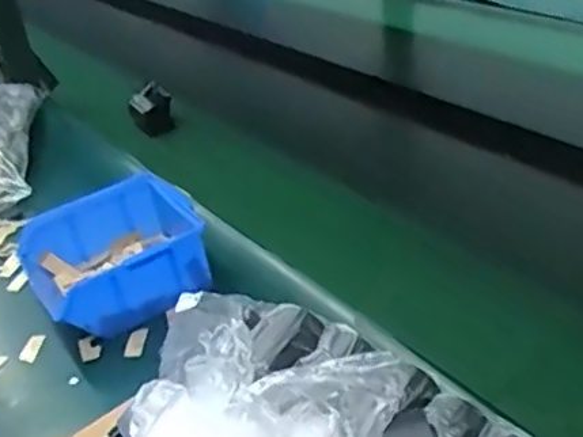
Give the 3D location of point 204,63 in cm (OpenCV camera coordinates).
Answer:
(-13.4, -24.0, 118.7)

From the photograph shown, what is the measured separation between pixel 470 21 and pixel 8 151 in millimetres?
830

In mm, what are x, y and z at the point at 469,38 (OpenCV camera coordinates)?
(313, -317, 1347)

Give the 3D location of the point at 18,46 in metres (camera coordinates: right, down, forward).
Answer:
(-0.352, -0.222, 0.996)

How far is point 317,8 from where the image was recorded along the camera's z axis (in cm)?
201.9

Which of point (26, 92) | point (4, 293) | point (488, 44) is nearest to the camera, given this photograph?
point (4, 293)

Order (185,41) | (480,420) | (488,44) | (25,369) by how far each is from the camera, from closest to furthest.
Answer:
(480,420)
(25,369)
(185,41)
(488,44)

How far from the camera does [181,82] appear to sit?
118.2 cm

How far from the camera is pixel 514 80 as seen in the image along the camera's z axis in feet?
4.502

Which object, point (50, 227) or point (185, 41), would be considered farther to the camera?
point (185, 41)

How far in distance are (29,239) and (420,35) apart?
0.921 metres

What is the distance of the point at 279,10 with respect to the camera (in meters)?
2.031

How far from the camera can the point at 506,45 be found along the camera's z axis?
4.316 feet

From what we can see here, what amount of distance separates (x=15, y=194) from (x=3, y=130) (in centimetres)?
8.8

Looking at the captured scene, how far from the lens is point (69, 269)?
2.188ft

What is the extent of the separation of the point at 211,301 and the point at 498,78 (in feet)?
4.114

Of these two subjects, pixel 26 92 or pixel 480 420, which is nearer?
pixel 480 420

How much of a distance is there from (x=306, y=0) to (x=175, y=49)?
0.913 m

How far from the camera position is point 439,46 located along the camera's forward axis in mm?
1383

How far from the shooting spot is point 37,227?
65.8 cm

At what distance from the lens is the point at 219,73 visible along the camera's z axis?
3.921 feet

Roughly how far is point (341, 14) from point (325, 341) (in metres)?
1.647
